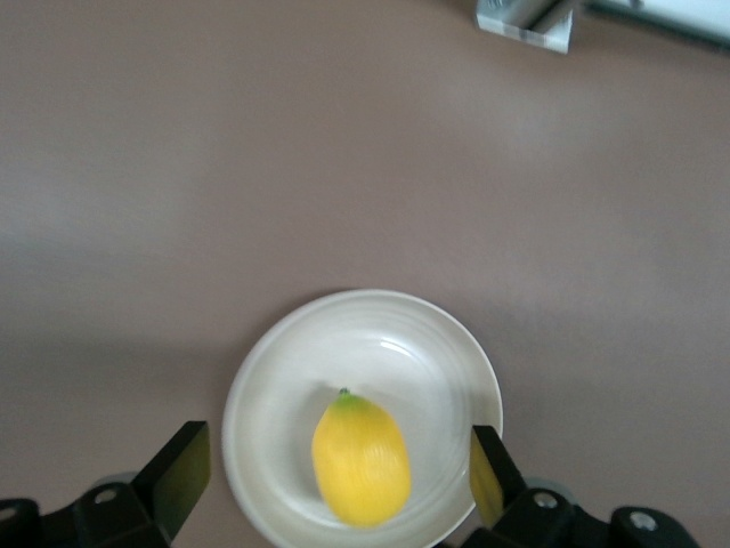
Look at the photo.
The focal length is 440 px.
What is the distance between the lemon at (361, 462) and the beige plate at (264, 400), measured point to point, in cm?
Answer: Close to 8.4 centimeters.
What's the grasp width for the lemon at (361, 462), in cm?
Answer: Looks like 5.9 centimeters.
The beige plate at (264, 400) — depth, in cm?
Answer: About 30.6 centimeters from the camera.
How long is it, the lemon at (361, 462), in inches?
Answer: 3.3 inches, roughly.
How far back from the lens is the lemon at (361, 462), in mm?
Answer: I'd estimate 263 millimeters.
